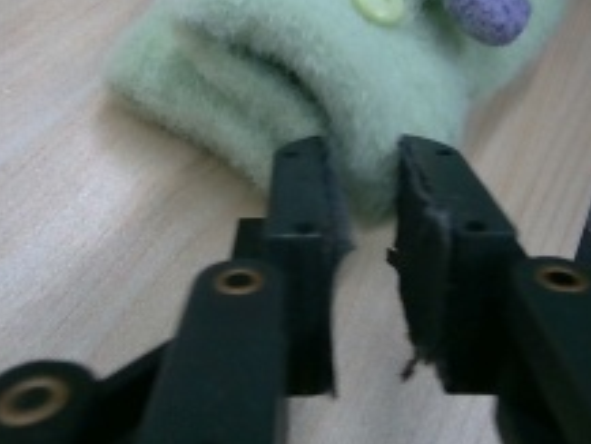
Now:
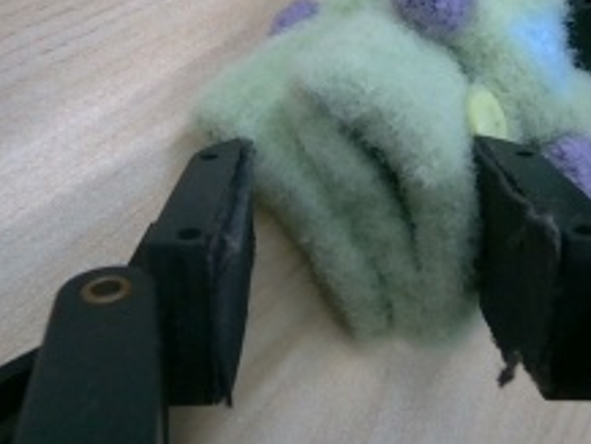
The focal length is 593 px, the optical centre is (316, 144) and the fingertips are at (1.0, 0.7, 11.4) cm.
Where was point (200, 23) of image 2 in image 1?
out of view
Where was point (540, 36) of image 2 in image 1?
out of view
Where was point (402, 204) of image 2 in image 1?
[313, 103]
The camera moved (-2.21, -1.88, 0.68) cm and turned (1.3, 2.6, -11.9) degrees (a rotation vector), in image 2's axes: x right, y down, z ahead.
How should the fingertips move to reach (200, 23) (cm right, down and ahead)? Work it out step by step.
Match in image 1: out of view, so can't triangulate
Depth by eye ≈ 12.8 cm
Right of the camera = (x − centre x) × depth / focal length = (200 − 316) × 12.8 / 593 = -2.5 cm
Down from the camera = (y − centre y) × depth / focal length = (23 − 144) × 12.8 / 593 = -2.6 cm
Offset = (right, down, depth) − fingertips = (-2.5, -2.6, 12.8) − (1.0, 0.7, 11.4) = (-3.5, -3.3, 1.4) cm
Would the fingertips close on that exact spot? no
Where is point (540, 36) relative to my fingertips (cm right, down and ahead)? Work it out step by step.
Match in image 1: out of view, so can't triangulate
Depth by eye ≈ 10.7 cm
Right of the camera = (x − centre x) × depth / focal length = (540 − 316) × 10.7 / 593 = 4.0 cm
Down from the camera = (y − centre y) × depth / focal length = (36 − 144) × 10.7 / 593 = -1.9 cm
Offset = (right, down, depth) − fingertips = (4.0, -1.9, 10.7) − (1.0, 0.7, 11.4) = (3.0, -2.6, -0.7) cm
Would the fingertips close on that exact spot? no
